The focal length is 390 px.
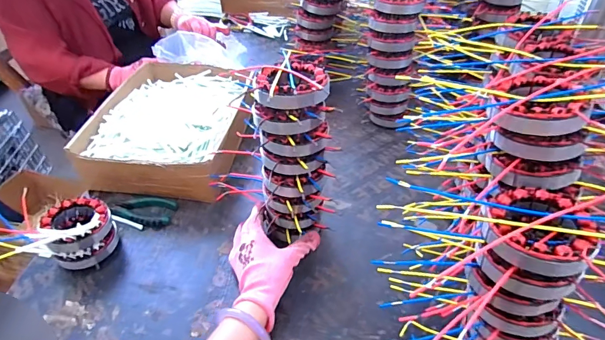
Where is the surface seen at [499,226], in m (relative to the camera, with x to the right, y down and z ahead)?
(0.170, 0.049, 0.338)

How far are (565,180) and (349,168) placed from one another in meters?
0.38

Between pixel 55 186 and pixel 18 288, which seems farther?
pixel 55 186

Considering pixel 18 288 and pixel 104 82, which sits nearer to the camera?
pixel 18 288

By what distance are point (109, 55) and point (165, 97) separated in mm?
359

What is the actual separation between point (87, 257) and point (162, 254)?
9.8cm

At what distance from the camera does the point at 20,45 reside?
89.1 centimetres

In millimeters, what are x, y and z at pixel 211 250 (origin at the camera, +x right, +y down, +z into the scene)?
(-135, 120, 583)

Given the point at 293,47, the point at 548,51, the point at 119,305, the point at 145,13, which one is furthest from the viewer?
the point at 145,13

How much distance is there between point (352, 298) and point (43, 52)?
2.941ft

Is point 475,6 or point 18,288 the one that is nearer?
point 18,288

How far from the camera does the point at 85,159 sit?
0.61 m

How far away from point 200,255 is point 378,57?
468 millimetres

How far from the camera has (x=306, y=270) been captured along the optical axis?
0.56 m

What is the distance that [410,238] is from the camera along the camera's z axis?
0.60 m

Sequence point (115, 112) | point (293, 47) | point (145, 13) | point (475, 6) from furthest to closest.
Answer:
point (145, 13), point (293, 47), point (475, 6), point (115, 112)

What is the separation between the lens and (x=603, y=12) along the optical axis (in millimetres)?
709

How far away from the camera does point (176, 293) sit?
0.53 meters

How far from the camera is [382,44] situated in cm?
72.8

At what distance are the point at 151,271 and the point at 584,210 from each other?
517mm

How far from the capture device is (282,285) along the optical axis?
1.590 ft

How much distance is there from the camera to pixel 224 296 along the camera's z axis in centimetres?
52.7

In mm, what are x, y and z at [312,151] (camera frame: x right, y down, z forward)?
(13, -23, 488)
